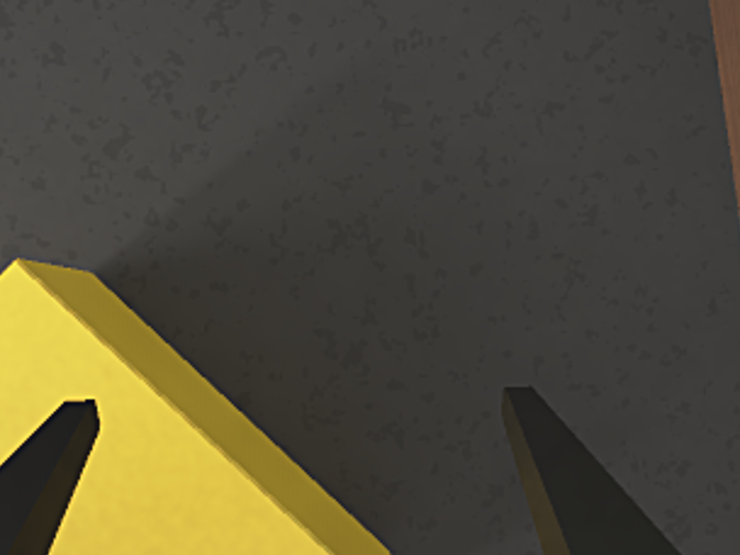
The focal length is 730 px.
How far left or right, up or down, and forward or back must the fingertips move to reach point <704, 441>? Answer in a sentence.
Travel 15.4 cm right, 10.0 cm down and 10.7 cm forward.
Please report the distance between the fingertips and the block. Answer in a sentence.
Distance is 7.6 cm.
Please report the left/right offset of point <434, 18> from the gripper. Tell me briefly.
Roughly 4.8 cm right for point <434, 18>.
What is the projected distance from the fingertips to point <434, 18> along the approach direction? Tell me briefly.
18.6 cm or so.
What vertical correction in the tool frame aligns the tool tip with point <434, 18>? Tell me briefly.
Around 5.3 cm up, I think.
